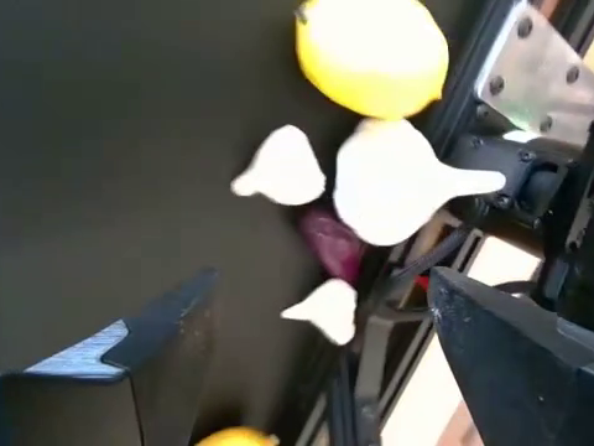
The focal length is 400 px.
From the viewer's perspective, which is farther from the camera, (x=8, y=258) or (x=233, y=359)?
(x=233, y=359)

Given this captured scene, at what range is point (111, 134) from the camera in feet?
0.529

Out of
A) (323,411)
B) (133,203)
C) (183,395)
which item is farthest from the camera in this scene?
(323,411)

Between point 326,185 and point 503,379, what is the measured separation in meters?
0.147

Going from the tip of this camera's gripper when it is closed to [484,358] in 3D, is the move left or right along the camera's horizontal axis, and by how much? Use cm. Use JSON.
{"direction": "right", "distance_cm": 2.7}

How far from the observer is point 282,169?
187 millimetres

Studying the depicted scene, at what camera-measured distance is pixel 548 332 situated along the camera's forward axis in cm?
6.9

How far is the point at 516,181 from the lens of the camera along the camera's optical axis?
18.0cm

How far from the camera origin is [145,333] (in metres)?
0.069

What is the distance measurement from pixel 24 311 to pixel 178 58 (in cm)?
12.6

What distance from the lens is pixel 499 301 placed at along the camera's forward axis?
8.3 centimetres

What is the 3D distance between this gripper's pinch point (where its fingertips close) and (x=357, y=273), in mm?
126

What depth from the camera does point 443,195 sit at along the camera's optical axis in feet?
0.615

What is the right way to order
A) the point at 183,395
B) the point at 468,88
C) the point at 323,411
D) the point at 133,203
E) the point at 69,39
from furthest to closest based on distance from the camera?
the point at 323,411
the point at 468,88
the point at 133,203
the point at 69,39
the point at 183,395

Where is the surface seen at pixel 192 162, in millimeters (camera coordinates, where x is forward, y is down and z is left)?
(179, -27, 46)

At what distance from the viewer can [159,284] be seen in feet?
0.637

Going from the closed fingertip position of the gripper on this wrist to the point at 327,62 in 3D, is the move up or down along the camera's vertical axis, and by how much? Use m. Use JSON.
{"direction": "up", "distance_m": 0.082}

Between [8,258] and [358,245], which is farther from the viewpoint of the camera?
[358,245]

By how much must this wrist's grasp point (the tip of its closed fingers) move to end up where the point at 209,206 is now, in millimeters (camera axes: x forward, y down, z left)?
(81, -27, 52)

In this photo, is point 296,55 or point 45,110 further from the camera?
point 296,55

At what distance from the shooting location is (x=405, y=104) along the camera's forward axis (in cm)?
16.4

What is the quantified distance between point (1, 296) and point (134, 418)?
0.474 feet

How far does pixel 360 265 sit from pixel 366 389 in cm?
7.3

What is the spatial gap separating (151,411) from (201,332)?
2.3 centimetres

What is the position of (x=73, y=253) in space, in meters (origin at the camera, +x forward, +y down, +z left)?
(0.172, 0.013, 0.096)

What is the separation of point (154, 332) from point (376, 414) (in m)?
0.206

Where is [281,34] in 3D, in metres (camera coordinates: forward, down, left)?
(0.175, -0.082, 0.007)
